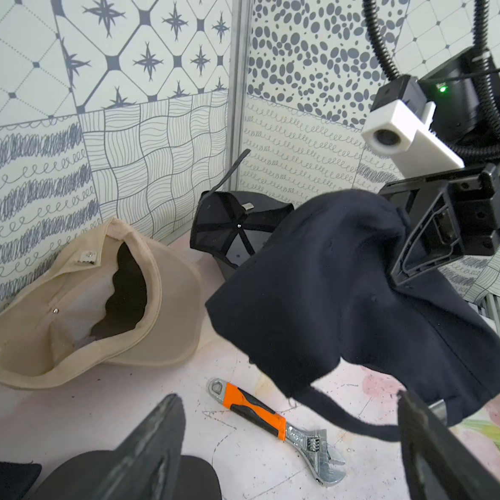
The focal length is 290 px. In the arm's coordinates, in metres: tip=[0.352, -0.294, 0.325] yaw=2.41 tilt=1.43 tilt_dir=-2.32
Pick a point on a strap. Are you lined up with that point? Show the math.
Strap: pixel (308, 396)
Going straight down, the gripper lands: below the image
Error right in the image ≈ 0.017 m
Error up in the image ≈ 0.033 m
Image right, in the arm's axes = (cos(yaw), sin(yaw)) = (cos(2.41), sin(2.41)) = (-0.744, 0.668)
Image up, in the arm's axes = (-sin(yaw), cos(yaw)) = (-0.668, -0.744)
Move = error right × image right + error up × image up = 0.017 × (-0.744, 0.668) + 0.033 × (-0.668, -0.744) = (-0.035, -0.013) m
Target = tip + move = (0.352, -0.294) + (-0.035, -0.013) = (0.317, -0.307) m
Distance to move = √((-0.035)² + (-0.013)²) = 0.037 m
Lined up (within 0.02 m)? 0.037 ≥ 0.02, so no
